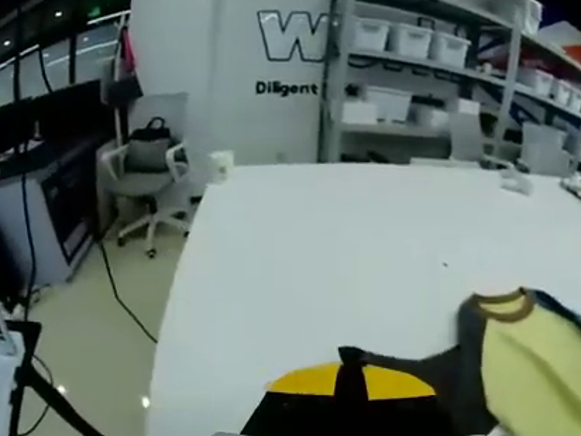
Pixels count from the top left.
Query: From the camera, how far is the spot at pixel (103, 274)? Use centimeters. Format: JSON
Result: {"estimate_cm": 167.0}
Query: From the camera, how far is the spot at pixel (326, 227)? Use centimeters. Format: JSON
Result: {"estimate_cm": 61.9}
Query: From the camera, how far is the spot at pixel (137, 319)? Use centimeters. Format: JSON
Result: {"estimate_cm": 136.6}
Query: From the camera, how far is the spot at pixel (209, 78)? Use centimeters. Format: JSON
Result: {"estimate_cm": 212.0}
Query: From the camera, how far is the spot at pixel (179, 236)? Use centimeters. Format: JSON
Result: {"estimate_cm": 206.8}
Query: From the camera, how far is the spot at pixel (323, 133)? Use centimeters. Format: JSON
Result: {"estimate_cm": 257.0}
